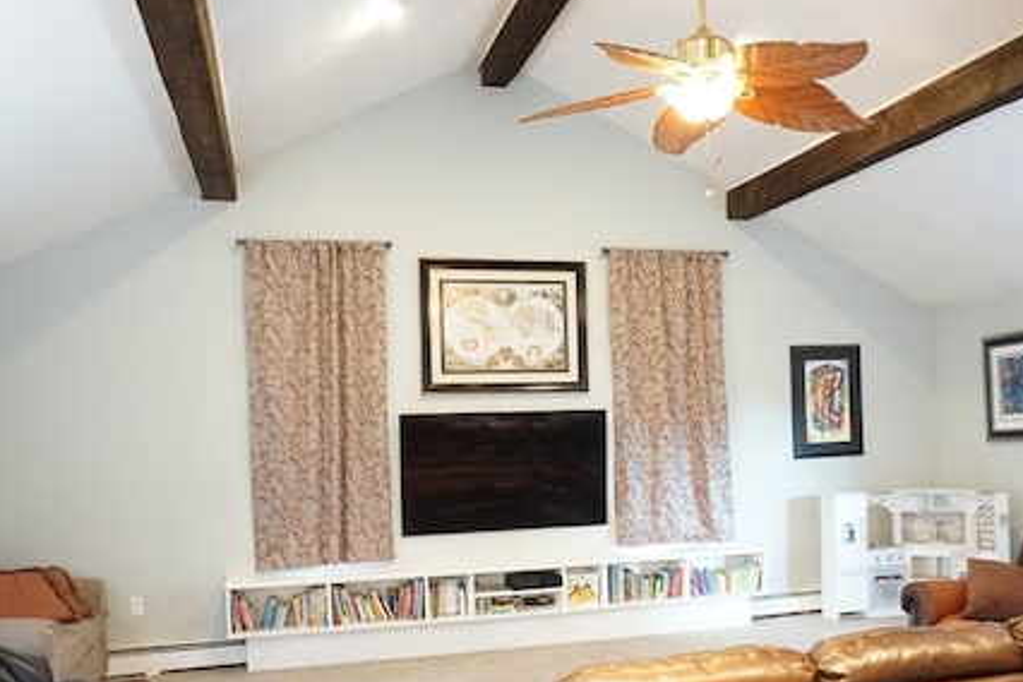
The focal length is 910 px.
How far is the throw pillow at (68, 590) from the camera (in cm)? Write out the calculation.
Opposite edges: (49, 566), (85, 618)
Real size ≈ 35.7 cm
Size in pixels = √((85 - 49)² + (618 - 566)²) = 63 px
Distance = focal length × real size / size in pixels = 910 × 35.7 / 63 = 515.7 cm
